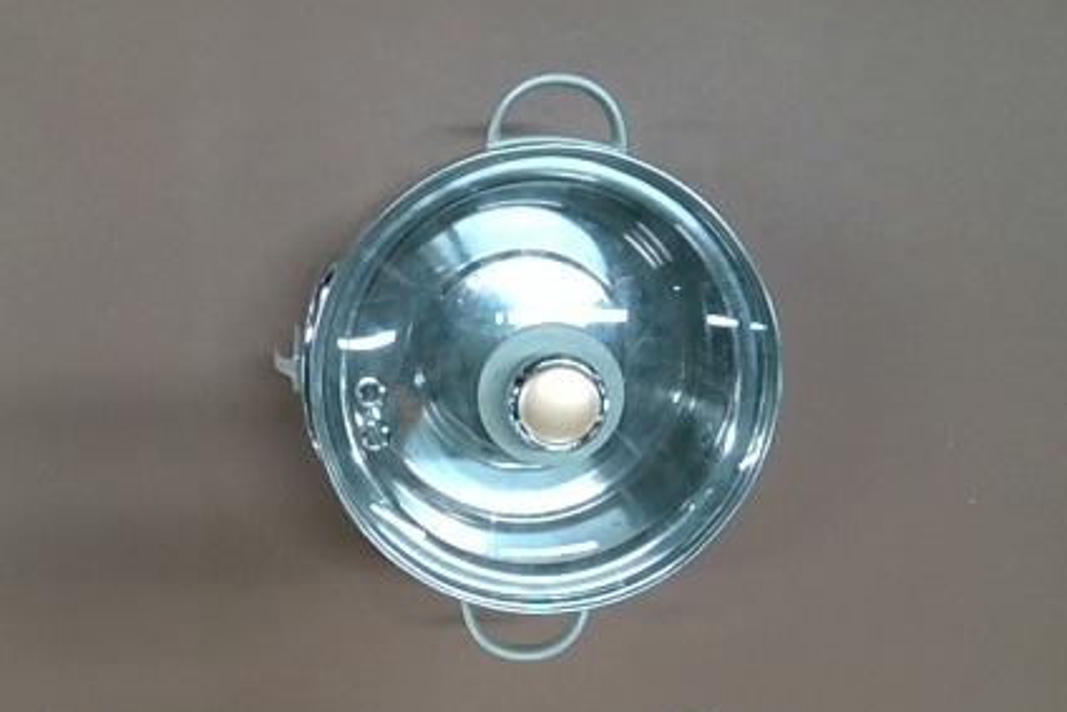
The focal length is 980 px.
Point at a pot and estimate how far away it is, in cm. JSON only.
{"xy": [532, 368], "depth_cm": 45.0}
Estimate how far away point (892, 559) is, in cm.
65.1
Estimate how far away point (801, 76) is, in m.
0.60
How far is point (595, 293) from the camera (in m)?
0.59
